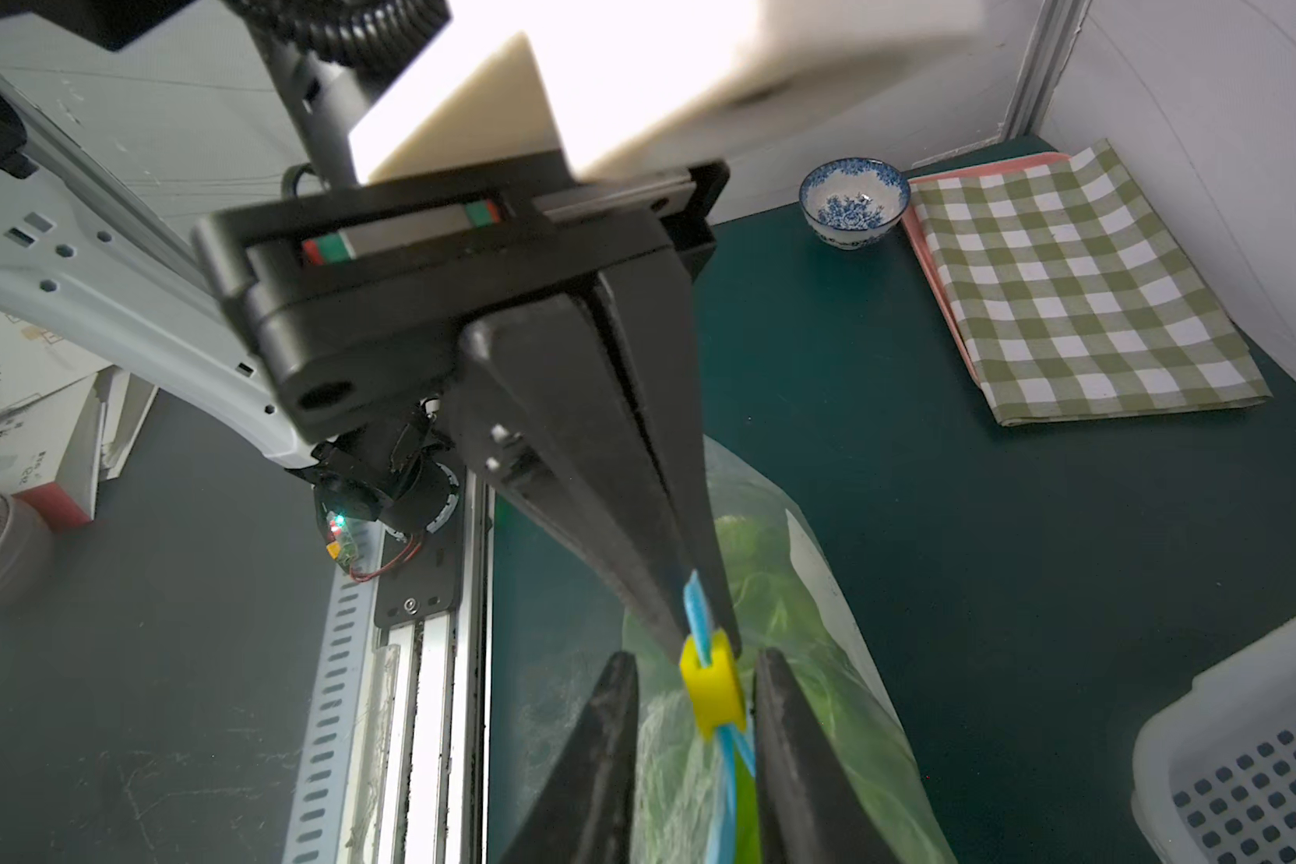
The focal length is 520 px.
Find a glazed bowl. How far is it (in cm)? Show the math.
Pixel: (854, 208)
Edge pixels: (806, 220), (907, 180)
Size in pixels = √((907 − 806)² + (220 − 180)²) = 109 px
True size ≈ 12.1 cm
Depth = focal length × true size ÷ size in pixels = 520 × 12.1 ÷ 109 = 57.7 cm
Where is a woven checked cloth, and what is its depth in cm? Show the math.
Pixel: (1070, 294)
Edge pixels: (959, 349), (1180, 248)
Size in pixels = √((1180 − 959)² + (349 − 248)²) = 243 px
True size ≈ 25.2 cm
Depth = focal length × true size ÷ size in pixels = 520 × 25.2 ÷ 243 = 53.9 cm
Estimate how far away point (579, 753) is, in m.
0.072
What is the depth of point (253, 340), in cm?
8.5
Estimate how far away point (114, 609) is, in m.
0.494
